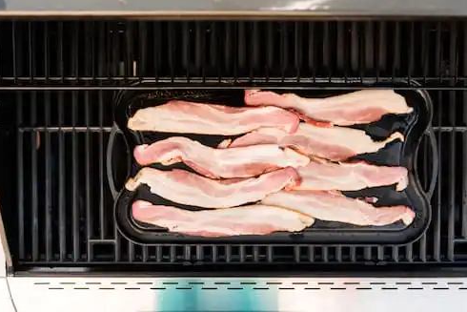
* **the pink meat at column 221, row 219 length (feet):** 0.8
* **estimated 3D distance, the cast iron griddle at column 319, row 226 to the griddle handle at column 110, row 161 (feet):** 1.0
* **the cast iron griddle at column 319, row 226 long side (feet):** 1.4
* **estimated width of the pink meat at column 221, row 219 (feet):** 0.1
